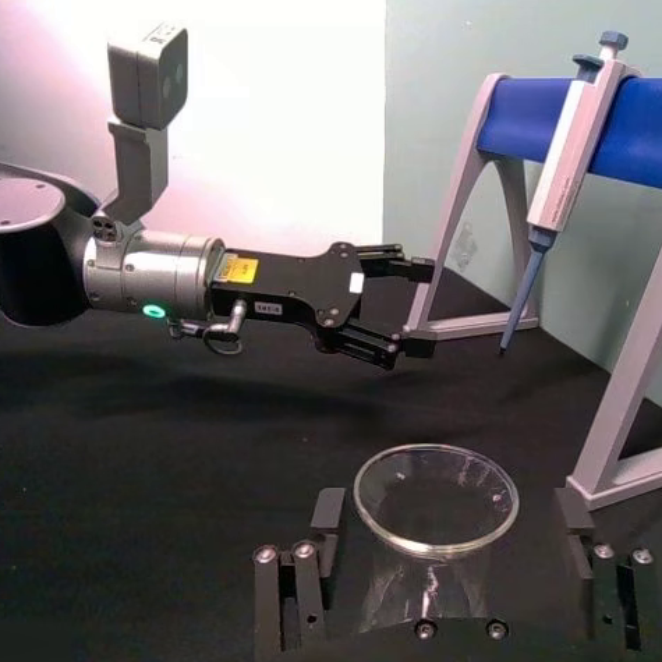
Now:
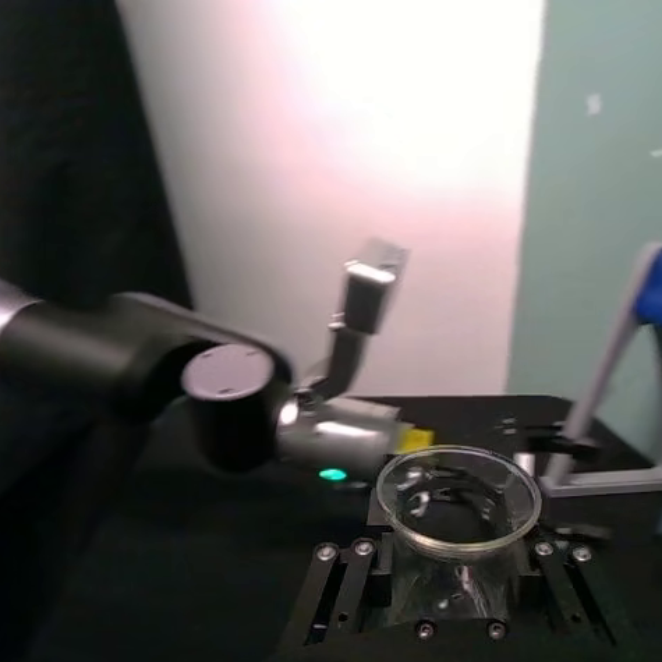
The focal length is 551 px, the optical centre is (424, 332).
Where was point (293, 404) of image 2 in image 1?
[93, 236]
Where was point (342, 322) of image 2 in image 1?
[114, 117]
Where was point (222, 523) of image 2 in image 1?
[57, 395]
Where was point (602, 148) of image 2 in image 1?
out of view
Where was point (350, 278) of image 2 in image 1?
[109, 52]
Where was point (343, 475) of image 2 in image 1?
[164, 312]
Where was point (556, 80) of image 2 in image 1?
out of view
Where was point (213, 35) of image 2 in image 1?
out of view
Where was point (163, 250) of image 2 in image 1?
out of view
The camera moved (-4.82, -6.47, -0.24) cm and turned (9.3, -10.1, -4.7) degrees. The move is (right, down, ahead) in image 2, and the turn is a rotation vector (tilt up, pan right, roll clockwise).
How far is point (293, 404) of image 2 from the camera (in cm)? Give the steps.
Same point in image 1: (93, 236)
Lens distortion: small
With the camera's turn undone = (93, 236) rotated by (-9.3, 10.1, 4.7) degrees = (222, 310)
Shift in y = 310 − 404 = -94 px
Pixels from centre = 310 − 332 = -22 px
Depth = (focal length × move down − pixels from centre × move ahead) ÷ shift = (551 × (-6.47) − (-22) × (-0.24)) ÷ (-94) = (-3564.97 − 5.28) ÷ (-94) = -3570.25 ÷ (-94) = 38.0 cm
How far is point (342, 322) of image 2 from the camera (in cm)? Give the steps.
Same point in image 1: (114, 117)
Lens distortion: small
With the camera's turn undone = (114, 117) rotated by (-9.3, 10.1, 4.7) degrees = (255, 209)
Shift in y = 209 − 322 = -113 px
Pixels from centre = 209 − 332 = -123 px
Depth = (focal length × move down − pixels from centre × move ahead) ÷ shift = (551 × (-6.47) − (-123) × (-0.24)) ÷ (-113) = (-3564.97 − 29.52) ÷ (-113) = -3594.49 ÷ (-113) = 31.8 cm
